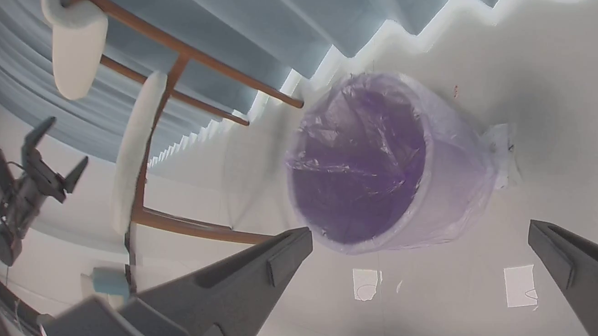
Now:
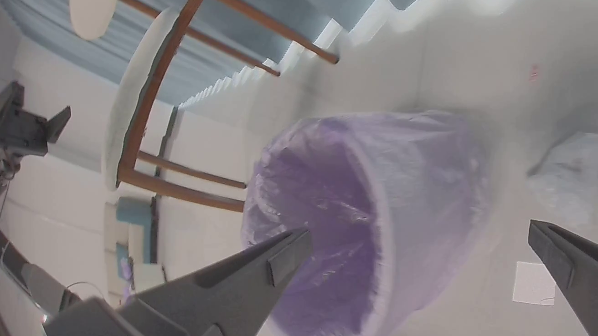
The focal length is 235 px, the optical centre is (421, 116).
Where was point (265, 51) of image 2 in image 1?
[234, 104]
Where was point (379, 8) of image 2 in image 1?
[332, 58]
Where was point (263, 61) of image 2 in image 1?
[233, 112]
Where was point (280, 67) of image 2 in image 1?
[249, 117]
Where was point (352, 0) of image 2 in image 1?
[309, 53]
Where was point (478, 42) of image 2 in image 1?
[413, 75]
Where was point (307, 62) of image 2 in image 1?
[274, 110]
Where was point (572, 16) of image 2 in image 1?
[479, 44]
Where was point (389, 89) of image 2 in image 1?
hidden
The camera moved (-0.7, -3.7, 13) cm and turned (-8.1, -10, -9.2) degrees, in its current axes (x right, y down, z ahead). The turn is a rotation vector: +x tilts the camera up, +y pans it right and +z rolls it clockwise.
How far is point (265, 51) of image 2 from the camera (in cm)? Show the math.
Match in image 1: (234, 104)
Lens distortion: too large to triangulate
Depth by eye ≈ 72.6 cm
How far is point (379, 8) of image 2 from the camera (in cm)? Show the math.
Match in image 1: (332, 58)
Lens distortion: too large to triangulate
Depth by eye ≈ 61.6 cm
